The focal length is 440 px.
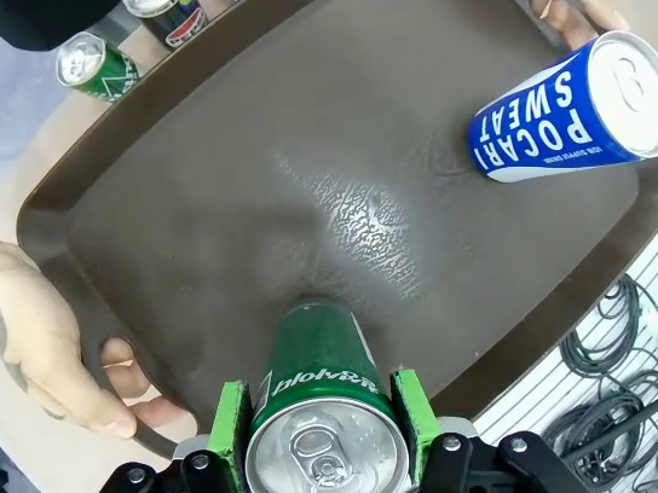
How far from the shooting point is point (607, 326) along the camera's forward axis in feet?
2.066

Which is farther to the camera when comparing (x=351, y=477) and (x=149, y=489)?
(x=351, y=477)

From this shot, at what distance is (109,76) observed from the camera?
32.7 cm

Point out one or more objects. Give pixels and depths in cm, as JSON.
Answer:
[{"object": "green can", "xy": [316, 386], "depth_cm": 13.0}]

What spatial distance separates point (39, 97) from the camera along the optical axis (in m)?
1.271

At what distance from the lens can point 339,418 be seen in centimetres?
12.2

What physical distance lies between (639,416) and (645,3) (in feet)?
2.272

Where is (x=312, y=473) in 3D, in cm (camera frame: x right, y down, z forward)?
(-0.5, 6.8, 12.0)

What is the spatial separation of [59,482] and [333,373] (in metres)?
0.578

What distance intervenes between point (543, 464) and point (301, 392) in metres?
0.073

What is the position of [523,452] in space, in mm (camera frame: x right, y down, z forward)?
(50, 52, 96)

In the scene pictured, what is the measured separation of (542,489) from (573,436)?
2.318ft

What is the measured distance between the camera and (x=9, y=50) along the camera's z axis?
49.14 inches

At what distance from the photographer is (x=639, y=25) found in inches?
17.84

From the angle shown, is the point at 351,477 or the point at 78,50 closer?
the point at 351,477

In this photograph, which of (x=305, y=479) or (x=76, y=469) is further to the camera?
(x=76, y=469)

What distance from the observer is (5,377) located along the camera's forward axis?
17.85 inches

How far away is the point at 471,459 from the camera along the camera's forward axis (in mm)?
100
